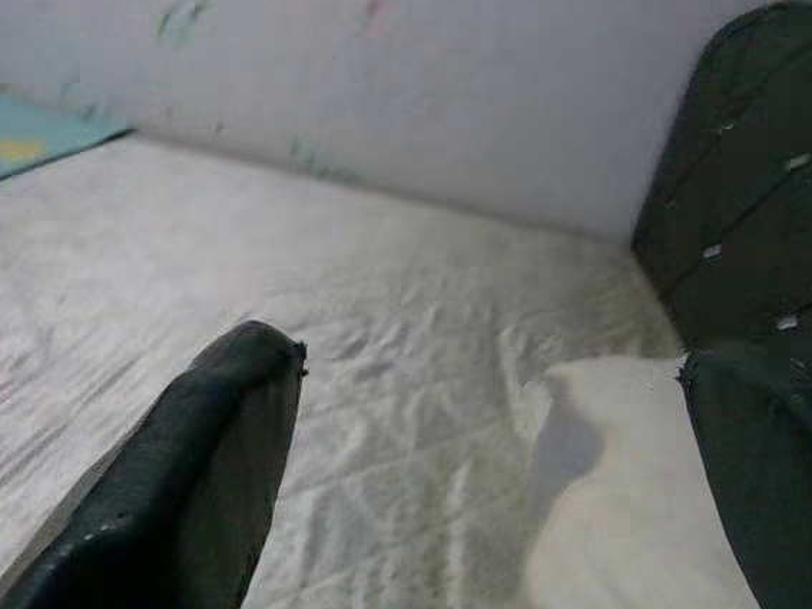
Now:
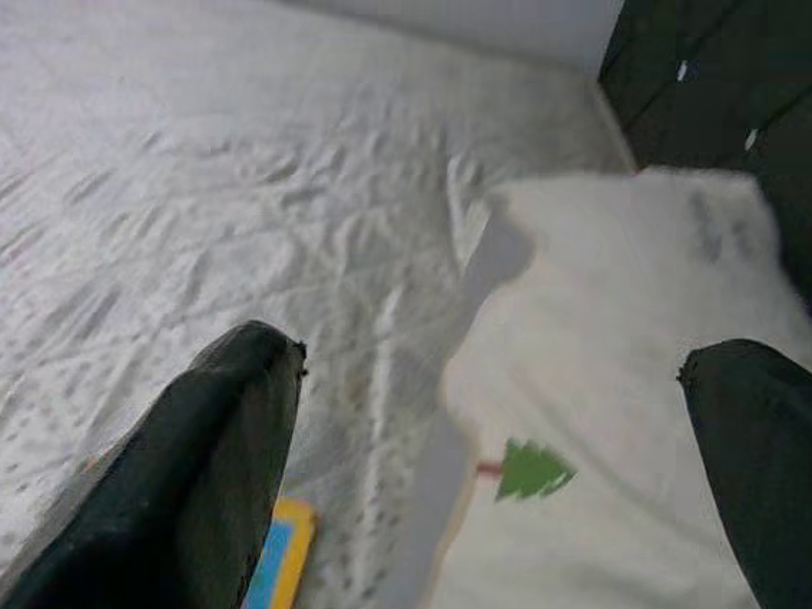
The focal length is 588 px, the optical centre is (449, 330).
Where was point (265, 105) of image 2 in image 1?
[336, 283]
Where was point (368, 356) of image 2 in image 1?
[441, 537]
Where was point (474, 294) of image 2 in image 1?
[547, 481]
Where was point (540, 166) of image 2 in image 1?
[586, 337]
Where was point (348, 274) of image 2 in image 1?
[418, 451]
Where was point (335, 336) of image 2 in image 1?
[410, 516]
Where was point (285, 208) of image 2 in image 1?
[358, 384]
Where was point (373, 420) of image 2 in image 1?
[450, 607]
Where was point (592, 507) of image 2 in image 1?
out of view
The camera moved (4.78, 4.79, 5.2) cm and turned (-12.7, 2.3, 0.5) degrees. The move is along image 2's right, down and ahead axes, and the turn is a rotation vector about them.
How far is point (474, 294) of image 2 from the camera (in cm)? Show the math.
Same point in image 1: (547, 481)
Lens distortion: small
Corrected for the turn = (547, 481) rotated by (12.7, -2.3, -0.5) degrees = (521, 346)
Shift in y = 346 − 294 = 52 px
Pixels from centre = 346 − 330 = 16 px
Depth = (focal length × move down − pixels from centre × move ahead) / shift = (588 × 4.79 − 16 × 5.2) / 52 = (2816.52 − 83.2) / 52 = 2733.32 / 52 = 52.6 cm
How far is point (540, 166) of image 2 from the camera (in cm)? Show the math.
Same point in image 1: (586, 337)
Lens distortion: small
Corrected for the turn = (586, 337) rotated by (12.7, -2.3, -0.5) degrees = (564, 204)
Shift in y = 204 − 166 = 38 px
Pixels from centre = 204 − 330 = -126 px
Depth = (focal length × move down − pixels from centre × move ahead) / shift = (588 × 4.79 − (-126) × 5.2) / 38 = (2816.52 − (-655.2)) / 38 = 3471.72 / 38 = 91.4 cm
